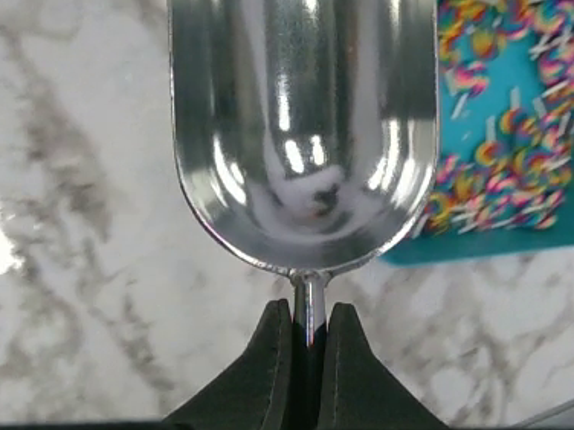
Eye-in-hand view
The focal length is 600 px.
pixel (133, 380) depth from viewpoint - 43.1 cm.
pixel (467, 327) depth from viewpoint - 49.7 cm.
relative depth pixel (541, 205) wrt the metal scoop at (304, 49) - 34.1 cm.
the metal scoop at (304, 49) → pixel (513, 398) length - 51.4 cm.
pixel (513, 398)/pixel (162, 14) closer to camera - Pixel (162, 14).
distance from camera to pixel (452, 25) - 39.2 cm.
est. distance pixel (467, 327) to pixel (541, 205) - 12.0 cm.
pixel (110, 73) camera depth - 36.4 cm.
